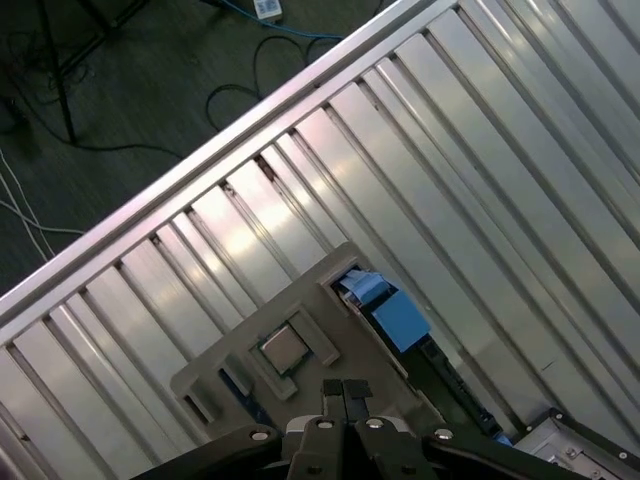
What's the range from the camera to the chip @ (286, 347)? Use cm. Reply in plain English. The estimated depth of the chip @ (286, 347) from the camera is 34.4 centimeters.
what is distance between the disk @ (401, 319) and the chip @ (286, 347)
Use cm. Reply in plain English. Going straight from the disk @ (401, 319) to the chip @ (286, 347) covers 16.4 centimeters.
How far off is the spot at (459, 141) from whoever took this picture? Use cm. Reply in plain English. Along the camera's viewing axis, the spot at (459, 141) is 37.5 centimeters out.
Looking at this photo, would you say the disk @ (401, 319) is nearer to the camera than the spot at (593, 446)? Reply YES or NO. YES
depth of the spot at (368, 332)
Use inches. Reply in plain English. The distance from the camera to the spot at (368, 332) is 13.8 inches.
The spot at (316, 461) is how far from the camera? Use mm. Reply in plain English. The spot at (316, 461) appears at a camera distance of 93 millimeters.
